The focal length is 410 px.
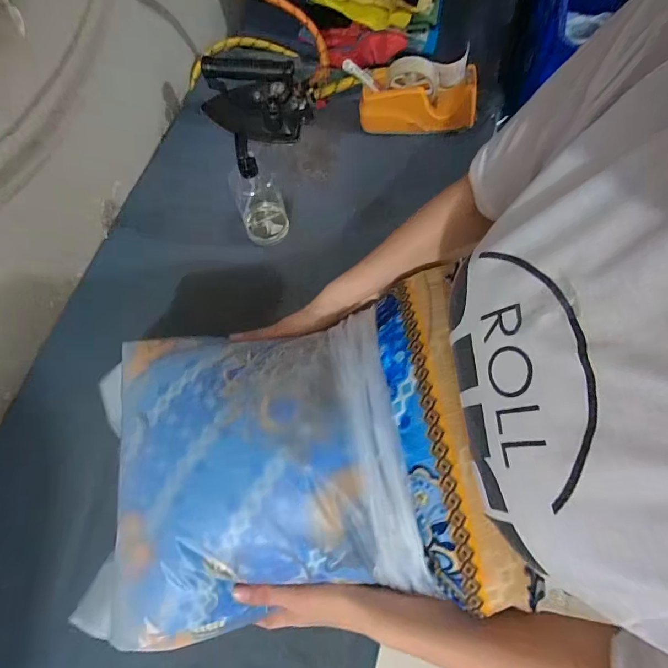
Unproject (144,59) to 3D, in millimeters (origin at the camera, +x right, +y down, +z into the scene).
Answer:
(-320, -464, 695)

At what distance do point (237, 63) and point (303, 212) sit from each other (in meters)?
0.27

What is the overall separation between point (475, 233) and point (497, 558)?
0.31 m

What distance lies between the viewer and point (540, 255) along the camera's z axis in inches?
9.71

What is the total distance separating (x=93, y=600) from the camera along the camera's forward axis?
1.567ft

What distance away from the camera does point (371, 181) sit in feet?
2.42

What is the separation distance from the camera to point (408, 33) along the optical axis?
32.75 inches

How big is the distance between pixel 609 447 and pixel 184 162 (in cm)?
79.6

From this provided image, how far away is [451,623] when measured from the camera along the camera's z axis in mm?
365

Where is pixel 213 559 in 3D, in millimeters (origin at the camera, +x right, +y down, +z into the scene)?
(-109, 204, 371)

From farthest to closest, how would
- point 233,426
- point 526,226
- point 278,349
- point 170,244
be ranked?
point 170,244
point 278,349
point 233,426
point 526,226

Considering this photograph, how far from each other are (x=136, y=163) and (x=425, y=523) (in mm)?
774

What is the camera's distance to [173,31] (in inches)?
28.78

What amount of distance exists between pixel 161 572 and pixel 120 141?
68.8cm

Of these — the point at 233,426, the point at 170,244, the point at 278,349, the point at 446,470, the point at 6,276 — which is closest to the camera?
the point at 446,470

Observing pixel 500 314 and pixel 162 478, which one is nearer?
pixel 500 314

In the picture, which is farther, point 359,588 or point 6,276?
point 6,276

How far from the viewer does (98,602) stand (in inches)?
18.38

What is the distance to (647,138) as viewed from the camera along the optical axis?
20.1 centimetres

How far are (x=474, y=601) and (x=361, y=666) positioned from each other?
0.967ft

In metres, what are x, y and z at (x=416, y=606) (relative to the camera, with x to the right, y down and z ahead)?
(0.077, 0.252, 0.381)

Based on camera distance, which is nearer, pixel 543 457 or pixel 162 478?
pixel 543 457

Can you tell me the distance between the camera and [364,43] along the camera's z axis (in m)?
0.84
